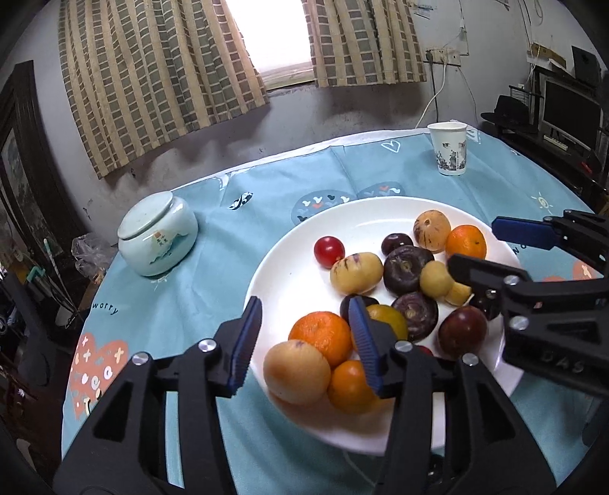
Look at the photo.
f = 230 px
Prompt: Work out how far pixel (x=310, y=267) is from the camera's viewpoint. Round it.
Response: 0.24 meters

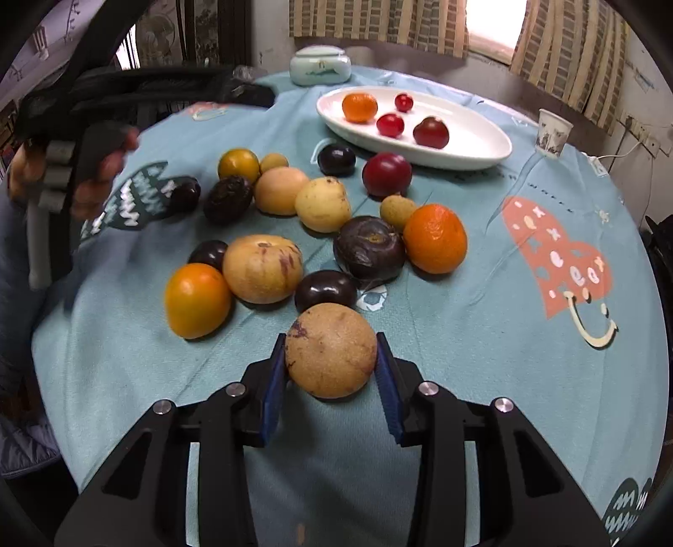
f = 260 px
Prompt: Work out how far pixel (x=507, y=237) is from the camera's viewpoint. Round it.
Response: 0.18 meters

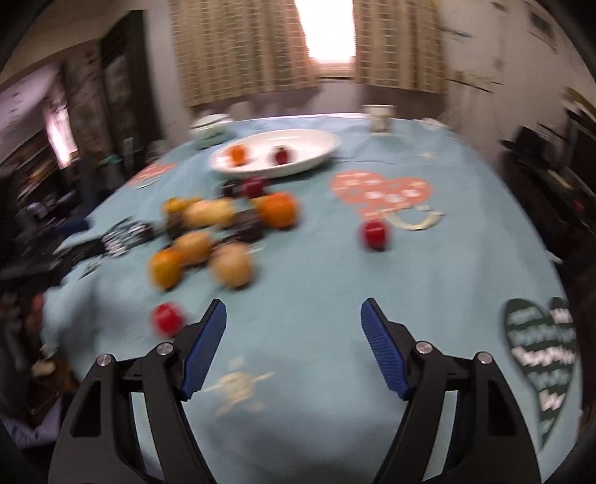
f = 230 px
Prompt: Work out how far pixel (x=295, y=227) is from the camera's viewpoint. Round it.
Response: 0.28 meters

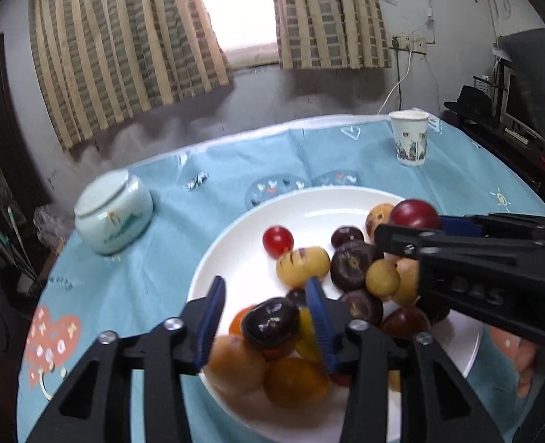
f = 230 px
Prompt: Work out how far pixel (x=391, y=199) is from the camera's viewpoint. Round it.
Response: 0.23 meters

